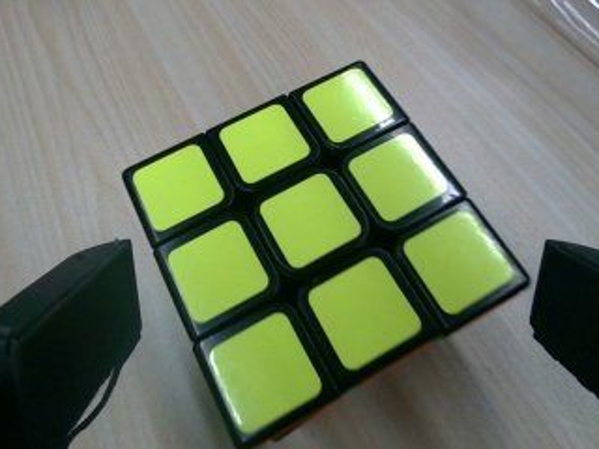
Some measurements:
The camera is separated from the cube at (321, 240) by 7.2 cm.
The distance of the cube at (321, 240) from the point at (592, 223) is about 10.7 cm.
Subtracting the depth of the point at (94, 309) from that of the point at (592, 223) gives 6.0 cm.
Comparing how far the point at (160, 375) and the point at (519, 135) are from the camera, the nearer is the point at (160, 375).
